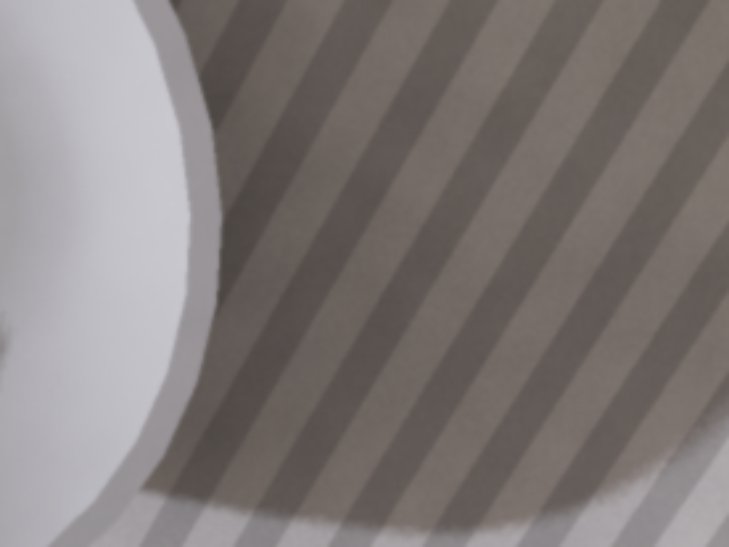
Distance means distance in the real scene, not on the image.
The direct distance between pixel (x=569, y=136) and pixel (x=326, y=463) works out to 5.0 cm.
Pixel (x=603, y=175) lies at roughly 13.5 cm from the camera.
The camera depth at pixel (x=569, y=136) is 13.4 cm.
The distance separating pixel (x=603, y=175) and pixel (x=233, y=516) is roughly 6.2 cm.
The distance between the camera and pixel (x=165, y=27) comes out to 11.0 cm.
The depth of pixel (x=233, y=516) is 14.7 cm.
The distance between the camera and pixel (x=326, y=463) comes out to 14.5 cm.
